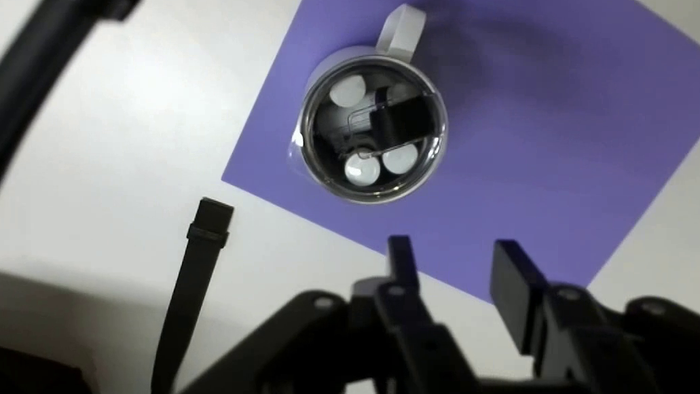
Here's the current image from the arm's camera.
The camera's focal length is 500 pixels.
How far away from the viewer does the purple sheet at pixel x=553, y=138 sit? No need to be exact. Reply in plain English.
From where the picture was taken, the purple sheet at pixel x=553, y=138 is about 39 centimeters away.
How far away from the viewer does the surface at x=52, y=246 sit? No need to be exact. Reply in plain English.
From where the picture was taken, the surface at x=52, y=246 is about 40 centimeters away.
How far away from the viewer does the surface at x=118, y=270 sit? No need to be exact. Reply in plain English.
From where the picture was taken, the surface at x=118, y=270 is about 41 centimeters away.
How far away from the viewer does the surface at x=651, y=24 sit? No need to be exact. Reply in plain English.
From where the picture was taken, the surface at x=651, y=24 is about 37 centimeters away.
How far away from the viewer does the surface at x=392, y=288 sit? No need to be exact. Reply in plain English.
From where the picture was taken, the surface at x=392, y=288 is about 13 centimeters away.
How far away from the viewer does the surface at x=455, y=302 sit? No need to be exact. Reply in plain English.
From where the picture was taken, the surface at x=455, y=302 is about 44 centimeters away.
